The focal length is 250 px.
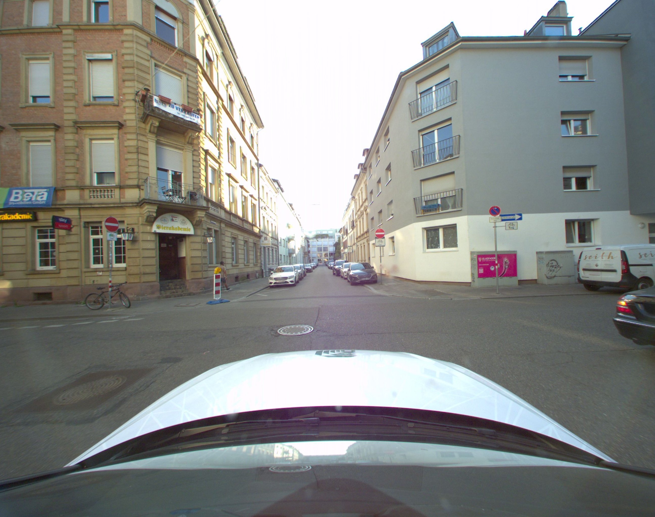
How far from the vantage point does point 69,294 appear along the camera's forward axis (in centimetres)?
1110

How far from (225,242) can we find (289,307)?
10.3m

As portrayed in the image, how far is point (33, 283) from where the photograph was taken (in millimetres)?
11197

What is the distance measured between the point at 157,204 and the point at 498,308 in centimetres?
1375

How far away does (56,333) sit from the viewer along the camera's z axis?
602cm

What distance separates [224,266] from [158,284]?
126 inches

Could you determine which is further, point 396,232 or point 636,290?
point 396,232

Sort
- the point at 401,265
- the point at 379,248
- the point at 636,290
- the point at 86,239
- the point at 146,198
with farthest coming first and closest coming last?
the point at 379,248 → the point at 401,265 → the point at 86,239 → the point at 146,198 → the point at 636,290

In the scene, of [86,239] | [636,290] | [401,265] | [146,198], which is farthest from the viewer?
[401,265]

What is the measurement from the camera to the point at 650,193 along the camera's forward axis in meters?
11.4

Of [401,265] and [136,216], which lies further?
[401,265]

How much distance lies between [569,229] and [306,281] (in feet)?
54.5

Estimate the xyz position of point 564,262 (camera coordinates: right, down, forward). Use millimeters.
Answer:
(10936, 248, 11554)

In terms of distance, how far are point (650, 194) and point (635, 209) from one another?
801mm

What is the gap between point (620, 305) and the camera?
3.87m

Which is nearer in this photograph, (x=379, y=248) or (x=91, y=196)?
(x=91, y=196)

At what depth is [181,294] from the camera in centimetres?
1220

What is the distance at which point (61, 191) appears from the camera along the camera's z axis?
11.3 meters

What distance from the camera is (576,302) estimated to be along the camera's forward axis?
7.55 metres

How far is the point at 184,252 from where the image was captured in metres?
13.1

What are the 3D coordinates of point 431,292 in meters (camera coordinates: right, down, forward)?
(4.30, 1.52, 10.55)

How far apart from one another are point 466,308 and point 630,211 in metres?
12.5

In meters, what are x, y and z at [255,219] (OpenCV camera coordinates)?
(-7.84, -3.80, 25.00)
